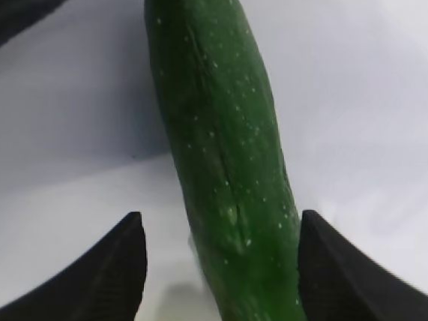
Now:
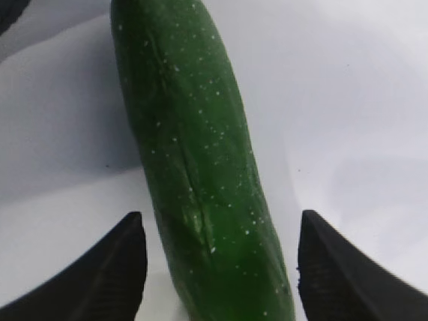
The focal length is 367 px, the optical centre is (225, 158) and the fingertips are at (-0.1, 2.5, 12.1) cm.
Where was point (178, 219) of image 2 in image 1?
[213, 211]
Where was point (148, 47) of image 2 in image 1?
[188, 43]
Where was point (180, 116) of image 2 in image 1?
[217, 111]
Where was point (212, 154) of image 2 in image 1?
[248, 150]
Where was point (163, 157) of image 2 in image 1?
[199, 151]
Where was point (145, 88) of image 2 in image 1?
[183, 83]
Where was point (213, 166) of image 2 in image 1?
[248, 161]
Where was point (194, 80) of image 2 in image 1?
[231, 76]
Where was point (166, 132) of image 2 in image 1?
[203, 126]
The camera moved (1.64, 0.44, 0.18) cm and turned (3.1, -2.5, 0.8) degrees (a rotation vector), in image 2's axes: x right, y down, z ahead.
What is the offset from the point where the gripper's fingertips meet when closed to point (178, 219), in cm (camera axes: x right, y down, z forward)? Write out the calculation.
In image 1: (213, 211)
Lens distortion: small
With the camera's turn undone = (213, 211) rotated by (-3.1, 2.5, -0.8) degrees = (230, 231)
Shift in x = 230 - 178 = 52 px
Pixels from centre = 230 - 225 = 5 px
Depth = (focal length * move right - pixels from centre * move ahead) / shift = (367 * 1.64 - 5 * 0.18) / 52 = (601.88 - 0.9) / 52 = 600.98 / 52 = 11.6 cm
Right of the camera = (x - centre x) * depth / focal length = (178 - 225) * 11.6 / 367 = -1.5 cm
Down from the camera = (y - centre y) * depth / focal length = (219 - 158) * 11.6 / 367 = 1.9 cm
From the fingertips = (right, down, depth) - fingertips = (-1.5, 1.9, 11.6) - (-0.1, 2.5, 12.1) = (-1.4, -0.6, -0.5) cm
If I closed now, would that point be between the fingertips? yes
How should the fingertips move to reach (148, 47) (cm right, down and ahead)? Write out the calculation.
In image 1: (188, 43)
Lens distortion: small
With the camera's turn undone = (188, 43) rotated by (-3.1, 2.5, -0.8) degrees = (203, 65)
Shift in x = 203 - 148 = 55 px
Pixels from centre = 203 - 225 = -22 px
Depth = (focal length * move right - pixels from centre * move ahead) / shift = (367 * 1.64 - (-22) * 0.18) / 55 = (601.88 - (-3.96)) / 55 = 605.84 / 55 = 11.0 cm
Right of the camera = (x - centre x) * depth / focal length = (148 - 225) * 11.0 / 367 = -2.3 cm
Down from the camera = (y - centre y) * depth / focal length = (47 - 158) * 11.0 / 367 = -3.3 cm
From the fingertips = (right, down, depth) - fingertips = (-2.3, -3.3, 11.0) - (-0.1, 2.5, 12.1) = (-2.2, -5.8, -1.1) cm
If I closed now, would that point be between the fingertips? no
